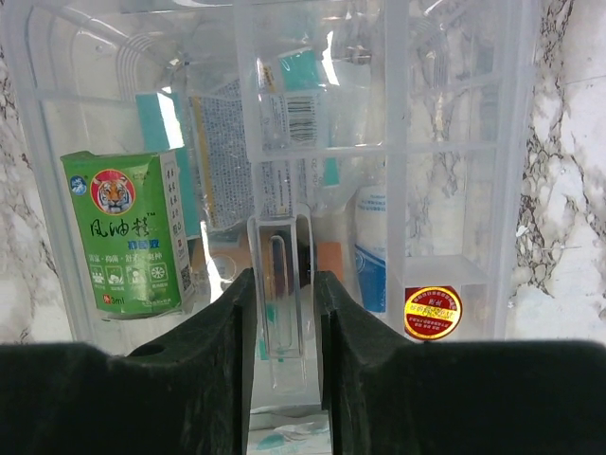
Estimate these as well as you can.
Q1. Which one is more in the foreground, pixel (232, 26) or pixel (31, 215)?
A1. pixel (232, 26)

Q2. From pixel (31, 215), how far is pixel (226, 431)? Round it.
A2. approximately 25 cm

Q3. Would pixel (22, 289) be more than 60 cm from the camera in this shot?
A3. no

Q4. Work out whether pixel (176, 250) or pixel (363, 39) is the more distant one.
A4. pixel (363, 39)

